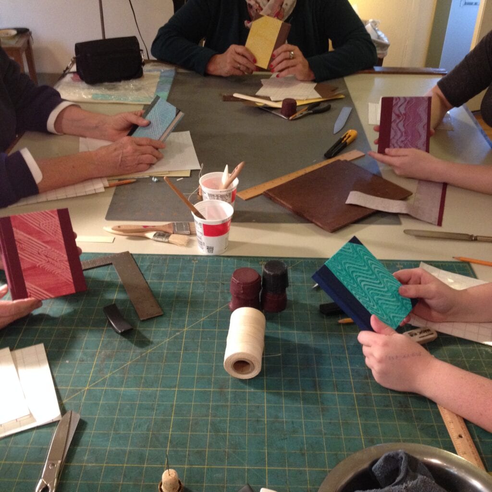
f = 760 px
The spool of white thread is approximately 0.06 metres in width.
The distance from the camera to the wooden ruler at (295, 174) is 1.62 metres.
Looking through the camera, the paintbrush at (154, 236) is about 1.43 metres away.
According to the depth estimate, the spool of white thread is 1.18 metres from the camera.
